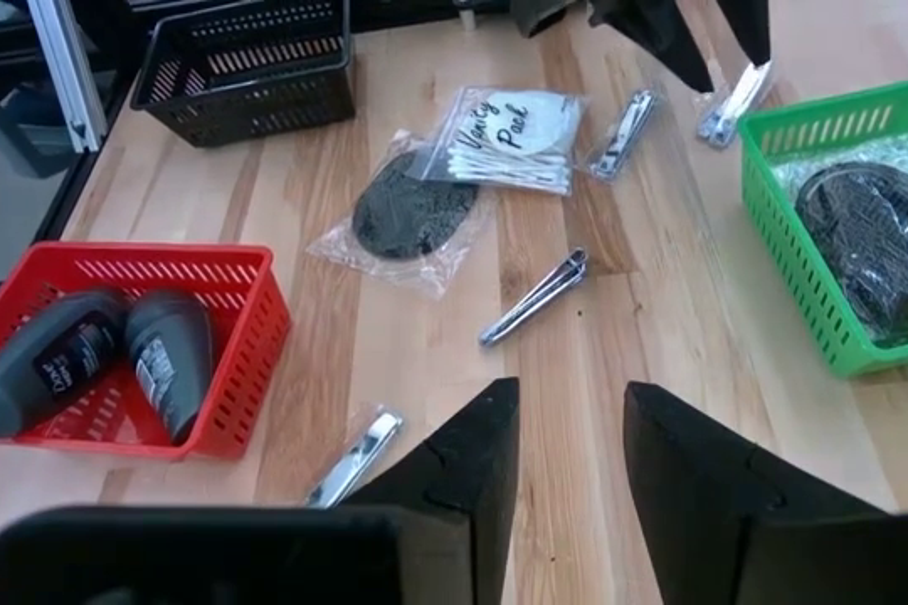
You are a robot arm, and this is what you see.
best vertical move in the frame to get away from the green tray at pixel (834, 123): down
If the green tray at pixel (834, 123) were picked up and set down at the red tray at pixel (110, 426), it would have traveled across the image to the left.
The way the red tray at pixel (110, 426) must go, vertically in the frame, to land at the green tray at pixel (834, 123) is up.
